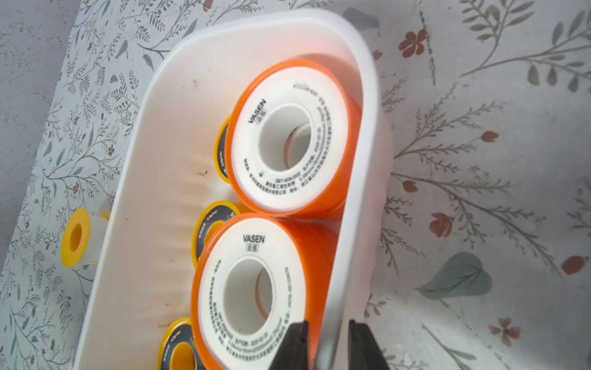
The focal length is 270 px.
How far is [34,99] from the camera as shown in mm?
570

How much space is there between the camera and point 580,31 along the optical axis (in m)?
0.109

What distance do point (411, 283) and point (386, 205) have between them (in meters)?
0.040

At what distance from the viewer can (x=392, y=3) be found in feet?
0.551

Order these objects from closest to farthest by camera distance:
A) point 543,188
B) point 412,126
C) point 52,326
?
1. point 543,188
2. point 412,126
3. point 52,326

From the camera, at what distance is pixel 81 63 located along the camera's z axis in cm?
47.7

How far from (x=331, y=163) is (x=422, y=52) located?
93 mm

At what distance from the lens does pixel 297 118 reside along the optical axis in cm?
13.9

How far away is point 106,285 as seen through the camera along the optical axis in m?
0.181

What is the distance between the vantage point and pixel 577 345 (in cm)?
9.5

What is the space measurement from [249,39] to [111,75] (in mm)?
341

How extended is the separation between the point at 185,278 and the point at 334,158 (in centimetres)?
16.0

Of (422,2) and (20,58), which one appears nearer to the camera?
(422,2)

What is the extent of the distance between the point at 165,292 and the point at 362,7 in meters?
0.231

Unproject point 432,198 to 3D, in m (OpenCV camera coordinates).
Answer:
(0.073, 0.007, 0.136)

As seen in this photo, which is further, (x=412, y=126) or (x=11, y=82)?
(x=11, y=82)

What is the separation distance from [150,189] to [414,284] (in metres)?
0.172

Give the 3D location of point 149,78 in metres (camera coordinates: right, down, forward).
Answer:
(-0.166, -0.116, 0.338)

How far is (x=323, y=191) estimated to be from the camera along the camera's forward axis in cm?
11.6

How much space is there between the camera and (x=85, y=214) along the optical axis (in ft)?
1.041

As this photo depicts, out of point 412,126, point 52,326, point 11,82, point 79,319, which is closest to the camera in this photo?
point 412,126

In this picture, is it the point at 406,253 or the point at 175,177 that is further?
the point at 175,177

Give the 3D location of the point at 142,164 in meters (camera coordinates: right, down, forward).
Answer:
(-0.095, -0.012, 0.186)
